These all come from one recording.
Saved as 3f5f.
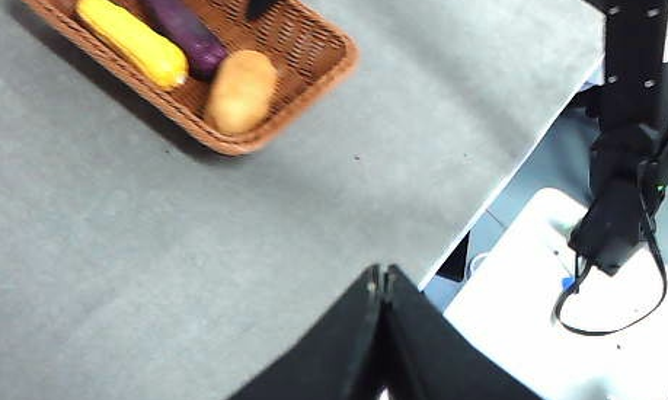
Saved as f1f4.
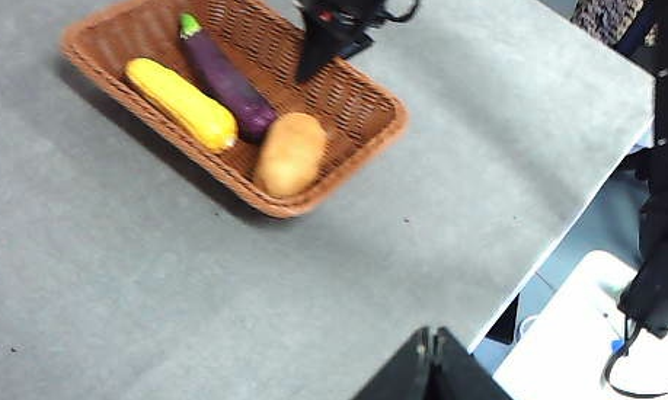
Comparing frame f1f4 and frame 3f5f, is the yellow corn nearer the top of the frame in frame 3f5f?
Yes
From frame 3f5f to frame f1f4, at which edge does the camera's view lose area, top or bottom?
Bottom
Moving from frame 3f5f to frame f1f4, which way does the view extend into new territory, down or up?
Up
